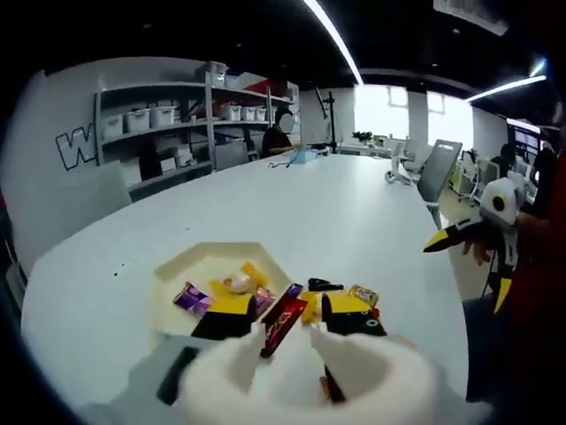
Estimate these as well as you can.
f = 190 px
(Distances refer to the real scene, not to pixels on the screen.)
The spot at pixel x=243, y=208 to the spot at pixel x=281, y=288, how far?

~14.0 inches

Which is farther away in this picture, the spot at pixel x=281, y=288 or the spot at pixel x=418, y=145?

the spot at pixel x=418, y=145

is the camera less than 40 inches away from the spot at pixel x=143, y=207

yes

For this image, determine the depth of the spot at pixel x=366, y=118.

~179.6 inches

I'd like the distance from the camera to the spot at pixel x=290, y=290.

~9.4 inches

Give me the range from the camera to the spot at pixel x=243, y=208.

~21.6 inches

